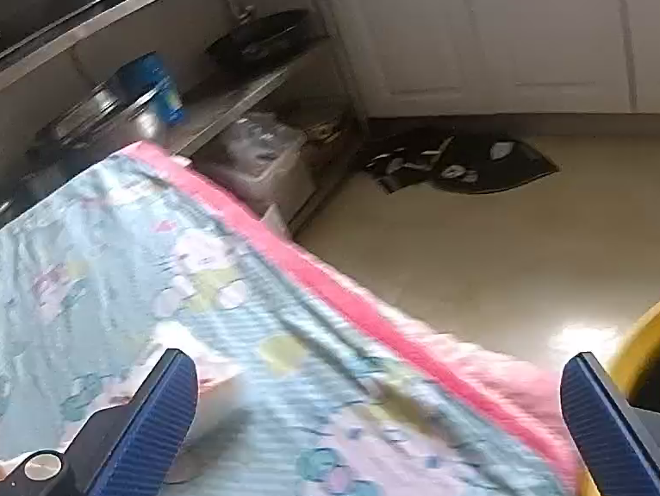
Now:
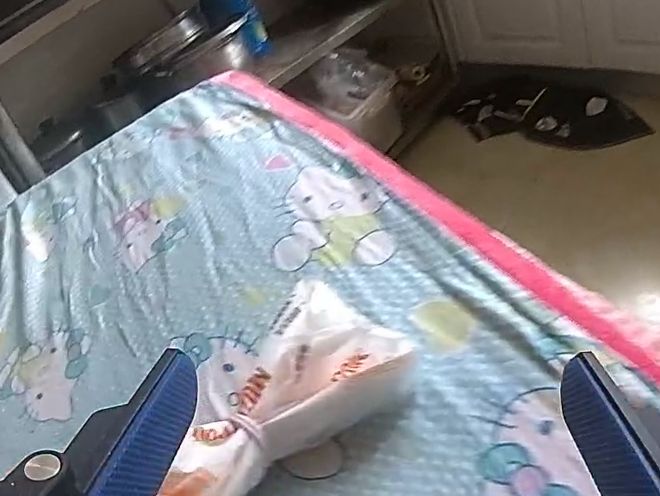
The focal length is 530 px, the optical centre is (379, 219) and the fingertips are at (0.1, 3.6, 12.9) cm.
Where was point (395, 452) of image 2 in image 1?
[235, 459]
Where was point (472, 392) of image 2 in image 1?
[299, 408]
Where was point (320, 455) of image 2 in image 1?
[179, 464]
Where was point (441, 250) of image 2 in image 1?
[284, 293]
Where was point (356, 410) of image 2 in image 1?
[200, 424]
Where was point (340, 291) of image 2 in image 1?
[202, 332]
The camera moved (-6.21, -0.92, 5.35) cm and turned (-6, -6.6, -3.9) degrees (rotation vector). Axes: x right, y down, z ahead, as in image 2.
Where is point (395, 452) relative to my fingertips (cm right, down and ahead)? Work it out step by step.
In image 1: (235, 459)
Lens distortion: too large to triangulate
Depth by eye: about 22.7 cm
Right of the camera: about 0.8 cm
Down from the camera: about 10.7 cm
From the fingertips = (right, down, depth) - fingertips = (0.8, 10.7, 22.7) - (0.1, 3.6, 12.9) = (0.7, 7.1, 9.8) cm
Between the fingers? no
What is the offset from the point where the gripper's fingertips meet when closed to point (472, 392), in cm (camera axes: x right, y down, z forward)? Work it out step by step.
In image 1: (299, 408)
Lens distortion: too large to triangulate
Depth by eye: about 23.8 cm
Right of the camera: about 4.4 cm
Down from the camera: about 8.1 cm
From the fingertips = (right, down, depth) - fingertips = (4.4, 8.1, 23.8) - (0.1, 3.6, 12.9) = (4.3, 4.5, 10.9) cm
Between the fingers? no
